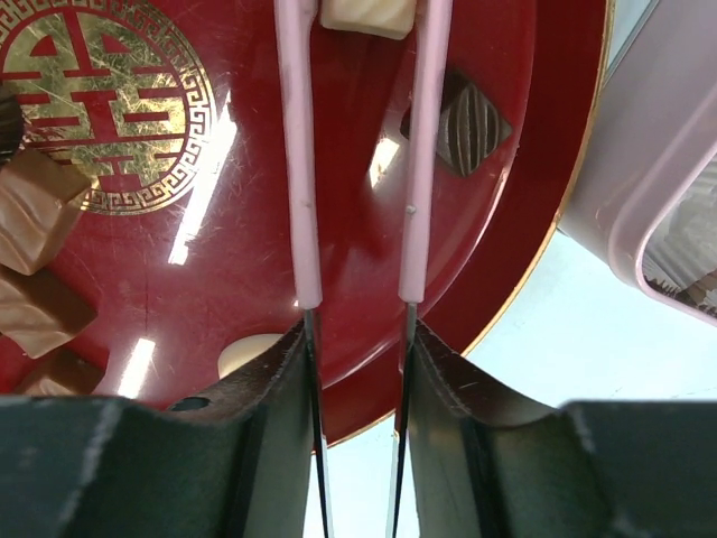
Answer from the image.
* **forward distance from fingertips along the gripper's axis to the gold emblem (m):** 0.047
* **left or right from the gripper to the gold emblem:** left
* **the red plate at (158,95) offset left or right of the gripper (m; positive means right):** -0.063
* **forward reach from the fingertips to the red plate (m):** 0.047
